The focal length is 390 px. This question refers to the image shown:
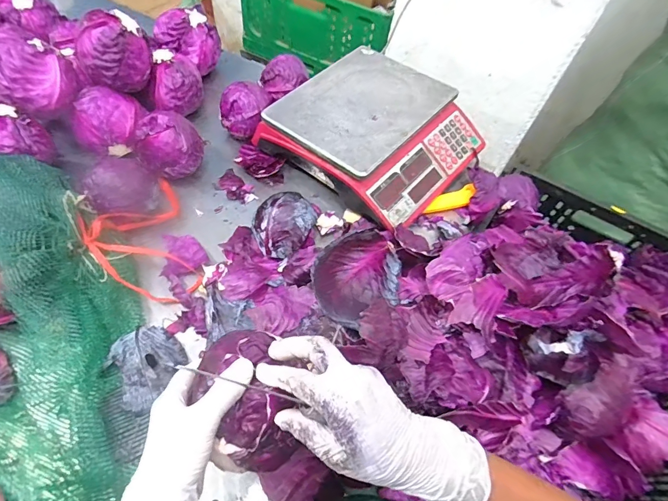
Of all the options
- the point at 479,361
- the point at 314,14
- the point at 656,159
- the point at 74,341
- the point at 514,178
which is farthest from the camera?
the point at 314,14

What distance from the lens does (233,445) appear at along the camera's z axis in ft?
0.979

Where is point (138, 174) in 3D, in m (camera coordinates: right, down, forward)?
(-0.305, -0.118, 0.574)

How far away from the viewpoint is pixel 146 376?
0.458 meters

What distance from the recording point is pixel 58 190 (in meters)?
0.511

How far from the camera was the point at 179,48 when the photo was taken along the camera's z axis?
2.532 ft

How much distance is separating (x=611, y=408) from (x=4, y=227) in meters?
0.787

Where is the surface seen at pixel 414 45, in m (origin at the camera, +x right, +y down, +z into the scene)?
(0.229, -0.599, 1.158)

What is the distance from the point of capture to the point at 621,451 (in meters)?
0.569

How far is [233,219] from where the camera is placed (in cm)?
65.0

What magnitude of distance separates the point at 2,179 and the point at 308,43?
1159 mm

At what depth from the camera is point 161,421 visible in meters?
0.296

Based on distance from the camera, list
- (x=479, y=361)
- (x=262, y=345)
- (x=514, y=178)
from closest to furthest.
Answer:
(x=262, y=345) < (x=479, y=361) < (x=514, y=178)

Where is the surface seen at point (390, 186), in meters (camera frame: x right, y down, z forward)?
(0.089, -0.103, 0.637)

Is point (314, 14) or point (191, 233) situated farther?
point (314, 14)

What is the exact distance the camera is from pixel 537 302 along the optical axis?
0.539m

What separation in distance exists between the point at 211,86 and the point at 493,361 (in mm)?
758

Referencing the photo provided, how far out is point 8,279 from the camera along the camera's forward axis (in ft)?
1.411

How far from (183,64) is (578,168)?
3.840 ft

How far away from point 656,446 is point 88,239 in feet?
2.718

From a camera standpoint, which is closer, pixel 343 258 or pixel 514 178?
pixel 343 258

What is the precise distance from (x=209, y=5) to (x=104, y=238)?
1.863m

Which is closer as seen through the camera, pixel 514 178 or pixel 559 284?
pixel 559 284
